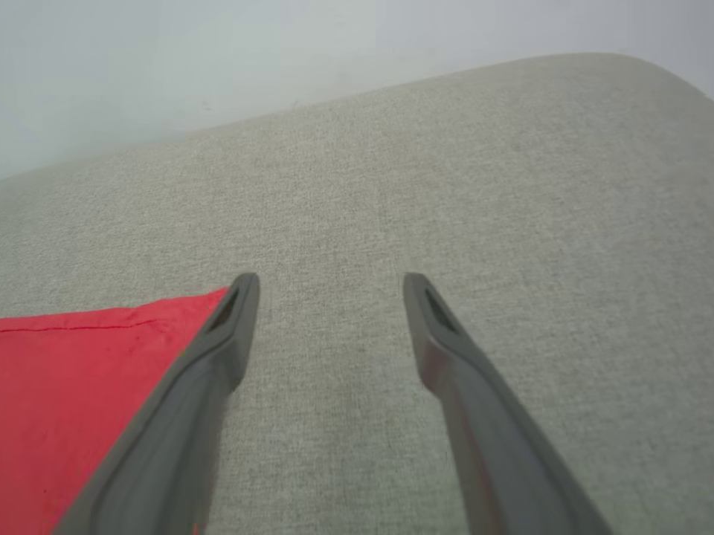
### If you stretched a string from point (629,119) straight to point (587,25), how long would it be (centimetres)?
Approximately 34.9 centimetres.

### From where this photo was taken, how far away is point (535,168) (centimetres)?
23.1 centimetres or so.

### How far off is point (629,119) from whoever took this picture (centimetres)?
The depth is 25.5 centimetres.

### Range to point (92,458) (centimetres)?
15.0 centimetres or so.

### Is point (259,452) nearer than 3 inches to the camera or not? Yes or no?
no

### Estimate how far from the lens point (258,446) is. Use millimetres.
Around 150 millimetres.

